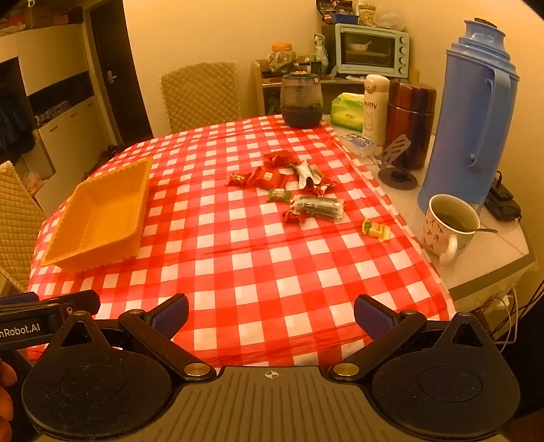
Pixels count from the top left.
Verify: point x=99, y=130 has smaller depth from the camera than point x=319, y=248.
No
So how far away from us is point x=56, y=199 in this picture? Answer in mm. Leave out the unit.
1733
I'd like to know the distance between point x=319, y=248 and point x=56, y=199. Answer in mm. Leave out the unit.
2530
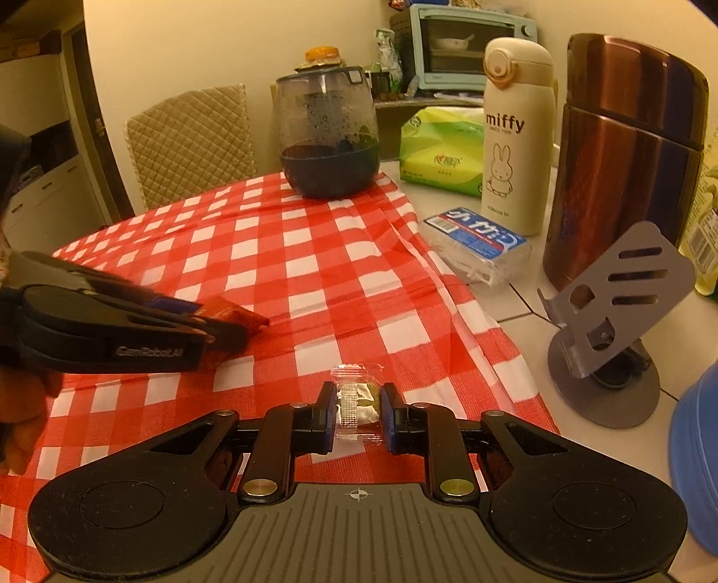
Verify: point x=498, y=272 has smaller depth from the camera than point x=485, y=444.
No
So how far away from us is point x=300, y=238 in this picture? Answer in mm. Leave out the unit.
323
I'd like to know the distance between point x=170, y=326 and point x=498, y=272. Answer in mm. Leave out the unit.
209
